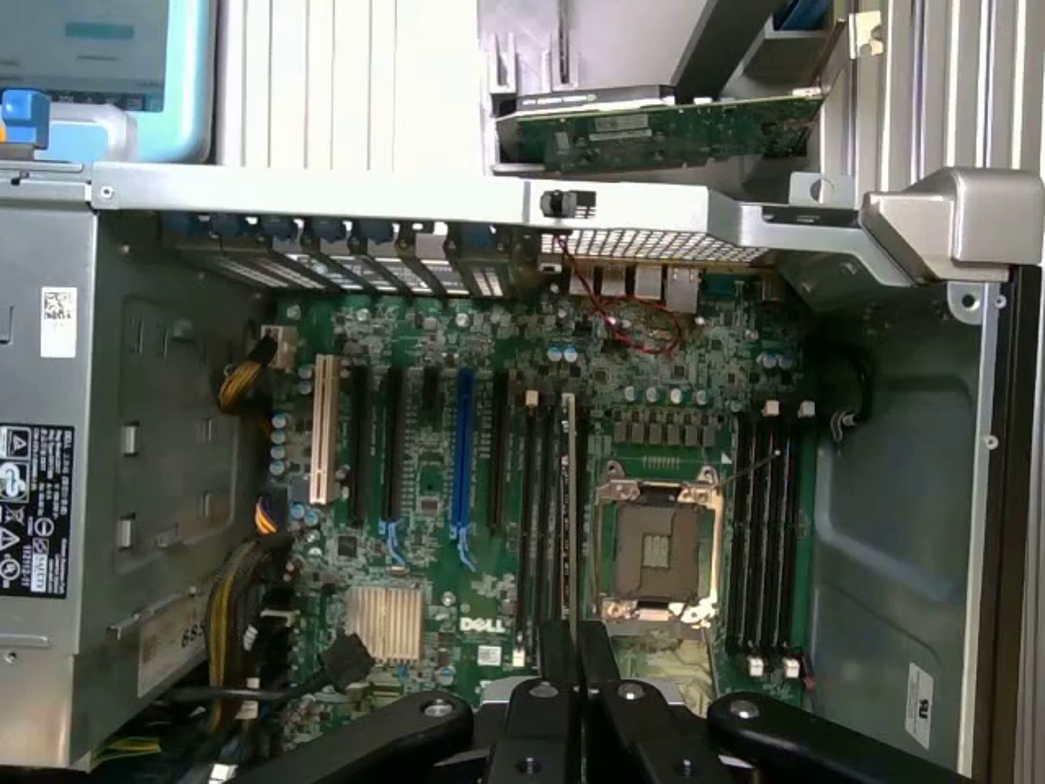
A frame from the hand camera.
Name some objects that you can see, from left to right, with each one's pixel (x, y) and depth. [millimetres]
- light blue plastic container: [151, 59]; 368 mm
- black cable connector: [265, 350]; 327 mm
- black cable connector: [278, 541]; 320 mm
- black cable connector: [346, 660]; 329 mm
- silver heatsink: [387, 619]; 377 mm
- green circuit board: [428, 525]; 382 mm
- green circuit board: [657, 136]; 333 mm
- open metal computer case: [910, 224]; 228 mm

